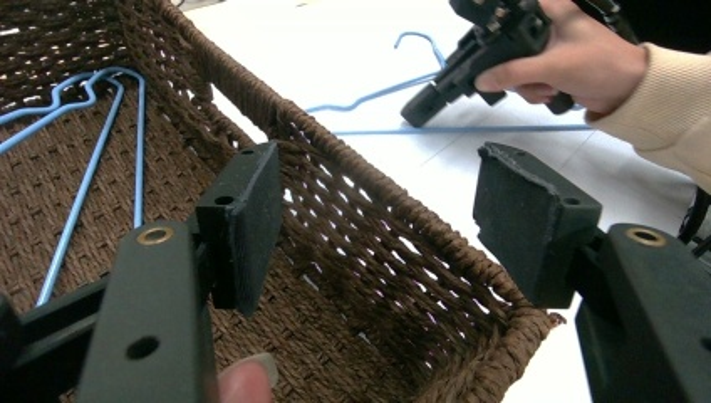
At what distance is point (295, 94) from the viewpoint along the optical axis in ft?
1.216

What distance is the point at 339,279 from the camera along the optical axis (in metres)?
0.214

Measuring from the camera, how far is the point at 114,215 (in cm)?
25.2

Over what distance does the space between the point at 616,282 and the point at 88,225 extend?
0.289 metres

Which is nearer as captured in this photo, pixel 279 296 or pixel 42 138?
pixel 279 296

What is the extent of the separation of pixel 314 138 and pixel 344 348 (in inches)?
5.02

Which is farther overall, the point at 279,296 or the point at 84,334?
the point at 279,296

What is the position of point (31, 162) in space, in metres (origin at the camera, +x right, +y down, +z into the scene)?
(-0.242, -0.030, 0.269)

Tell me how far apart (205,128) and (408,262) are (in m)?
0.179

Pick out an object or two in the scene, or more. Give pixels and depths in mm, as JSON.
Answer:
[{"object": "basket", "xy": [369, 209], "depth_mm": 166}]

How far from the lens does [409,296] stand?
16.9 cm

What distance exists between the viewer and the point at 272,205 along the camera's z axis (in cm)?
10.4

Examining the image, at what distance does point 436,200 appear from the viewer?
1.007 feet

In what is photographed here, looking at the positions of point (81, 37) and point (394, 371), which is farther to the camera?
point (81, 37)

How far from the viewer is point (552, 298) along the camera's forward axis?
8.8 cm

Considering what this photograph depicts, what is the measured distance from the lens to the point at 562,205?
7.8 cm

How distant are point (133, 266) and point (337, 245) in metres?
0.135

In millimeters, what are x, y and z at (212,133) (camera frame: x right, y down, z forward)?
(-100, -47, 253)
